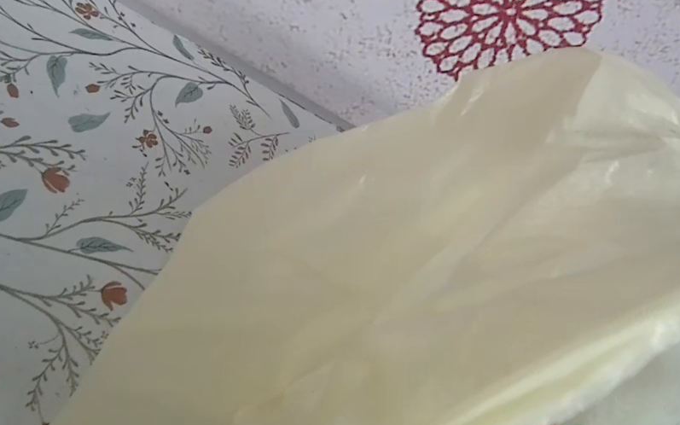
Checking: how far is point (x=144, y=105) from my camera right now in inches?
15.9
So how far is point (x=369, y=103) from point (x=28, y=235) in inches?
13.9
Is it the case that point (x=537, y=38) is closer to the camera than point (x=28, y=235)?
No.
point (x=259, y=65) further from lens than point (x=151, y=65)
Yes.
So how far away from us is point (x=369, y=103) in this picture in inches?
22.9
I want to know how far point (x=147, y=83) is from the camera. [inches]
16.4
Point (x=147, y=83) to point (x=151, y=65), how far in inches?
0.7
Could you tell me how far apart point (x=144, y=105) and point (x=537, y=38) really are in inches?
14.0
